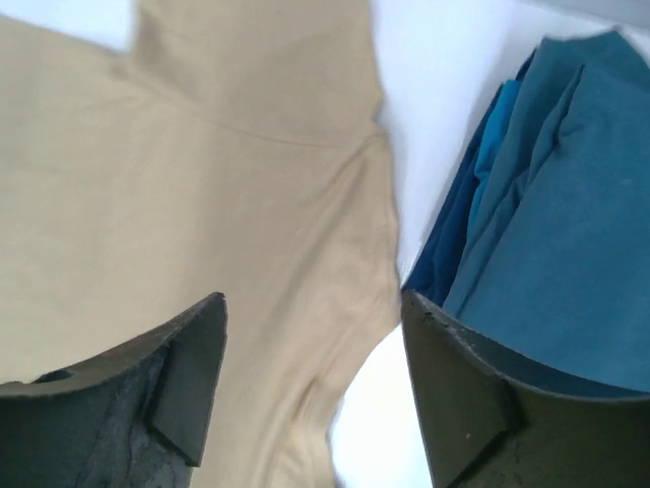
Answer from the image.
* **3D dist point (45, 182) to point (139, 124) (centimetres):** 9.5
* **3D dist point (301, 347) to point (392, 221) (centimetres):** 12.6
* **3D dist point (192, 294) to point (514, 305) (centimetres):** 24.0
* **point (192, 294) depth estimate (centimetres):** 32.7
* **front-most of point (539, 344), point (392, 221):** point (539, 344)
